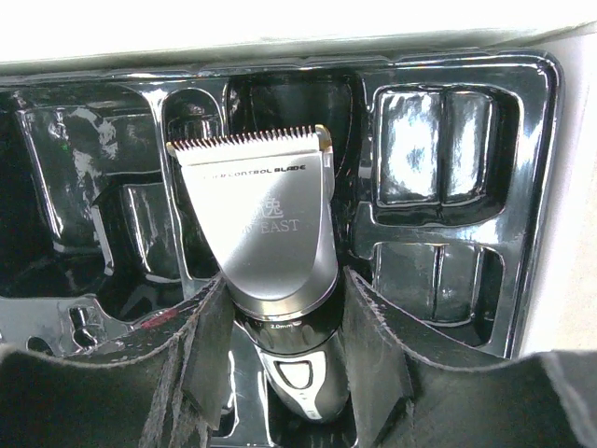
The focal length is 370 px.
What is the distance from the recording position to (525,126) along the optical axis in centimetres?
12.8

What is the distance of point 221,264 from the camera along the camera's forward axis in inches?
4.76

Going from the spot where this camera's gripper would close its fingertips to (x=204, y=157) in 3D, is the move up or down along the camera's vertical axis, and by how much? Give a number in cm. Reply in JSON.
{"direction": "up", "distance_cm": 4.0}

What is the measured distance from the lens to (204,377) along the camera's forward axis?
0.301 ft

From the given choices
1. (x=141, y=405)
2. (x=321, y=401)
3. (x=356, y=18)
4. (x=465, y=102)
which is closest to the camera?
(x=141, y=405)

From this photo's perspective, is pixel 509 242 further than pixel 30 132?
No

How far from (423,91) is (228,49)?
7.3cm

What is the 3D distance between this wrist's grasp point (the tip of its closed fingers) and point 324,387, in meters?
0.050

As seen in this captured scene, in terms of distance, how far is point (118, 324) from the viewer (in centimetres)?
17.6

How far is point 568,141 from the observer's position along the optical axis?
4.95 inches

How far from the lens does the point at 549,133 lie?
126mm

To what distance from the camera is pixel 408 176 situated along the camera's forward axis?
0.147 m

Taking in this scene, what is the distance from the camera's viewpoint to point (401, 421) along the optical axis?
0.068m

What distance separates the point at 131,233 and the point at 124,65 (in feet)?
0.280

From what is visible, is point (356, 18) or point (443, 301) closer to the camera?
point (356, 18)

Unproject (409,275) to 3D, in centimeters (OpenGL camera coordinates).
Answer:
(4.8, -2.1, -15.8)

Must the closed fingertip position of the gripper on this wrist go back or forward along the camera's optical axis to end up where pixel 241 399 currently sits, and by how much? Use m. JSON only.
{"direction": "forward", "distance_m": 0.037}

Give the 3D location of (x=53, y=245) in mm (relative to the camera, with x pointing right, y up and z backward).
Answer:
(-133, -10, -196)

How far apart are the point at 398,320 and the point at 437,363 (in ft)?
0.107

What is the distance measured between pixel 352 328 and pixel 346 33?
9.7 cm

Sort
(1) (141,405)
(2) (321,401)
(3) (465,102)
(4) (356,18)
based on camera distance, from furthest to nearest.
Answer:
(2) (321,401) > (3) (465,102) > (4) (356,18) > (1) (141,405)

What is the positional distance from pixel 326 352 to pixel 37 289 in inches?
5.62

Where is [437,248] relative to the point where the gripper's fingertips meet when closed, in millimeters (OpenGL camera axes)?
(62, 11, -5)

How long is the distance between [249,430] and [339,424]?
48 mm

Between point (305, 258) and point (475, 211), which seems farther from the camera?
point (475, 211)

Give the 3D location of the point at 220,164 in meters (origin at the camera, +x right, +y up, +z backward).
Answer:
(-0.023, 0.018, -0.106)

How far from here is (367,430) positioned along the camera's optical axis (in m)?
0.095
